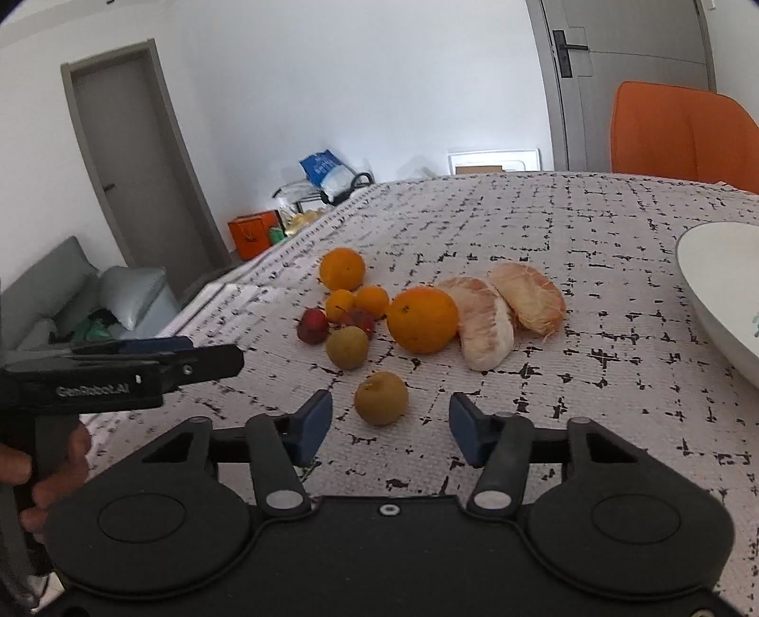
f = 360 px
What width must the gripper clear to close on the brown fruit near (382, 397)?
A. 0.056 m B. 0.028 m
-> B. 0.028 m
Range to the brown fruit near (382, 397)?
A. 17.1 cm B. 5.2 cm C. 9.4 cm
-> A. 17.1 cm
